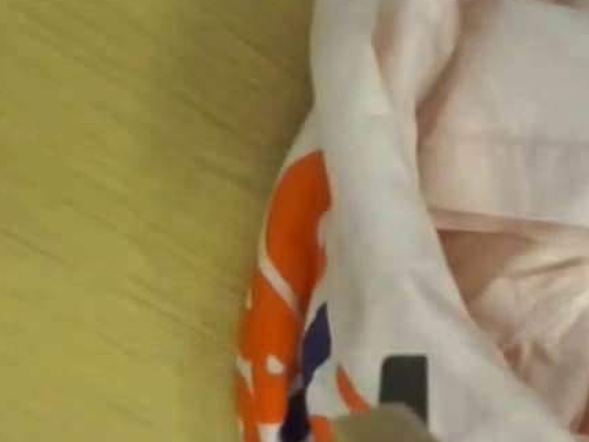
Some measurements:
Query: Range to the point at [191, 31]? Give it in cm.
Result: roughly 28.2 centimetres
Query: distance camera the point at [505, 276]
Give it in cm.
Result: roughly 27.4 centimetres
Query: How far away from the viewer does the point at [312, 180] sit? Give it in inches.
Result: roughly 10.6 inches
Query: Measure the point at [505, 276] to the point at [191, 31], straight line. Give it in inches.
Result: roughly 4.3 inches
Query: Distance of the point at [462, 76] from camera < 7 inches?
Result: no
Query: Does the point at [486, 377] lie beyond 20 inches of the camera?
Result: no
